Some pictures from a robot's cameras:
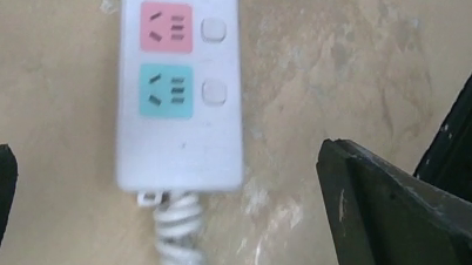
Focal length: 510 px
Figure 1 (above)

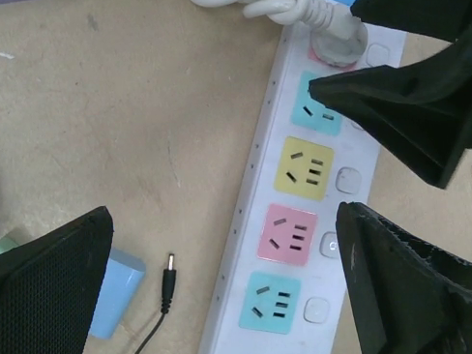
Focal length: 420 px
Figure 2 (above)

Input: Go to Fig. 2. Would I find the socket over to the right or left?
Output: Right.
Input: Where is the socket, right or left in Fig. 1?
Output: Left.
